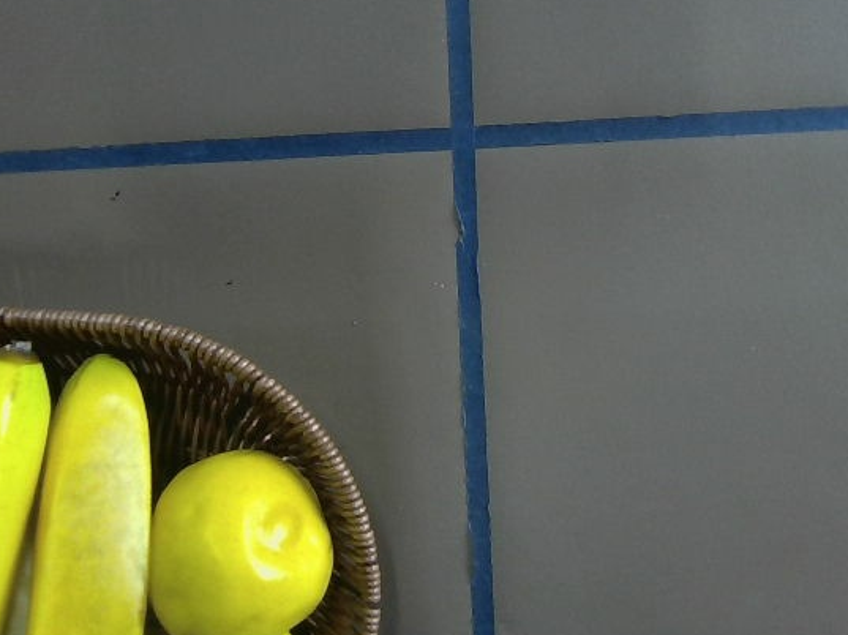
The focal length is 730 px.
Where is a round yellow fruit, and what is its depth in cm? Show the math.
Position in the image: (240, 544)
Opposite edges: (150, 548), (332, 548)
Span in pixels = 332 - 150 = 182 px
Physical span ~ 6.8 cm
Depth = focal length * physical span / span in pixels = 730 * 6.8 / 182 = 27.3 cm
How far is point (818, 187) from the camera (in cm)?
32.0
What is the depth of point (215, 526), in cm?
27.1
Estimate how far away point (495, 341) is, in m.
0.333
